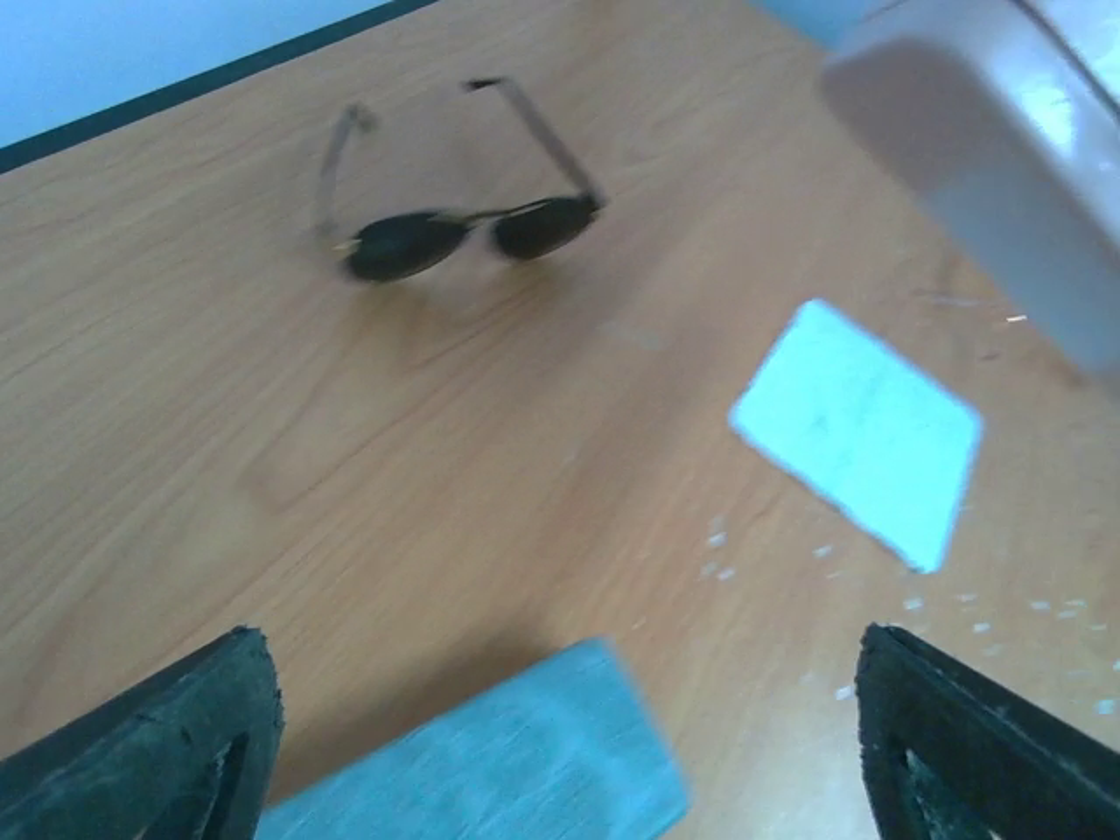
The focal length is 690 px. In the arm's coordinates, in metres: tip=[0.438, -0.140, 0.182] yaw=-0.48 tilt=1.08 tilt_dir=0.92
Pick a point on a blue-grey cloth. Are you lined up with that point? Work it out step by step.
Blue-grey cloth: pixel (553, 756)
Going straight down, the gripper lands at: (422, 793)
Error right in the picture ~ 0.041 m
Error up in the picture ~ 0.012 m
Picture right, in the arm's axes = (cos(yaw), sin(yaw)) = (cos(-0.48), sin(-0.48)) = (0.887, -0.462)
Picture up, in the arm's axes = (-sin(yaw), cos(yaw)) = (0.462, 0.887)
Move = error right * picture right + error up * picture up = 0.041 * (0.887, -0.462) + 0.012 * (0.462, 0.887) = (0.042, -0.008) m
Goal = tip + move = (0.438, -0.140) + (0.042, -0.008) = (0.480, -0.148) m
Distance to move = sqrt(0.042**2 + (-0.008)**2) = 0.043 m
Lined up (within 0.02 m)? 0.043 >= 0.02, so no
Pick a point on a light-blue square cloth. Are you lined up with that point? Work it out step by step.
Light-blue square cloth: pixel (837, 410)
Going straight down, the gripper lands at: (422, 793)
Error right in the picture ~ 0.222 m
Error up in the picture ~ 0.212 m
Picture right, in the arm's axes = (cos(yaw), sin(yaw)) = (cos(-0.48), sin(-0.48)) = (0.887, -0.462)
Picture up, in the arm's axes = (-sin(yaw), cos(yaw)) = (0.462, 0.887)
Move = error right * picture right + error up * picture up = 0.222 * (0.887, -0.462) + 0.212 * (0.462, 0.887) = (0.295, 0.085) m
Goal = tip + move = (0.438, -0.140) + (0.295, 0.085) = (0.733, -0.055) m
Distance to move = sqrt(0.295**2 + 0.085**2) = 0.307 m
Lined up (within 0.02 m)? 0.307 >= 0.02, so no
